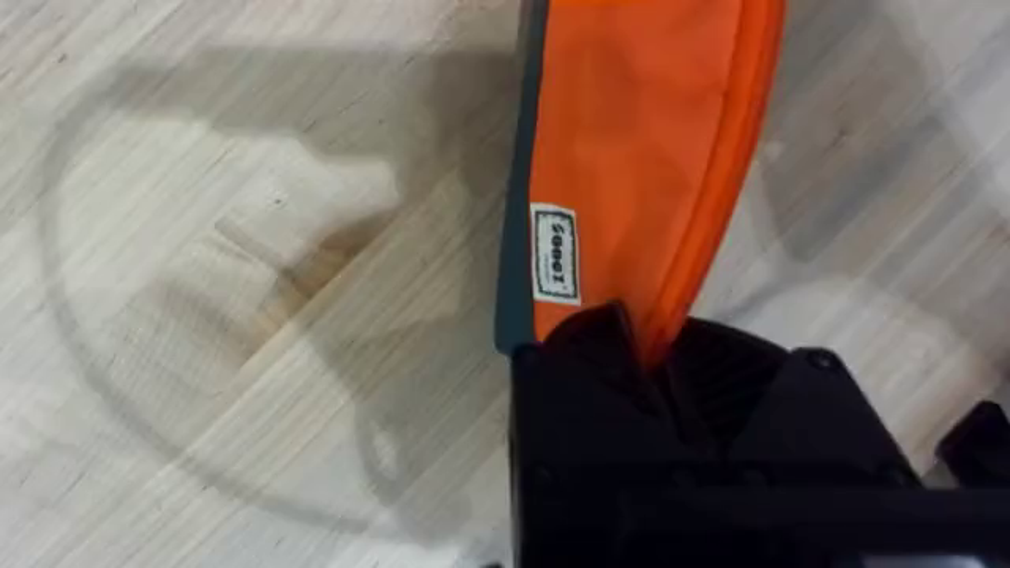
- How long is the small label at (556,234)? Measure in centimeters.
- 3 cm
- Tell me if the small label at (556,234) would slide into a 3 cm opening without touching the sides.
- Yes
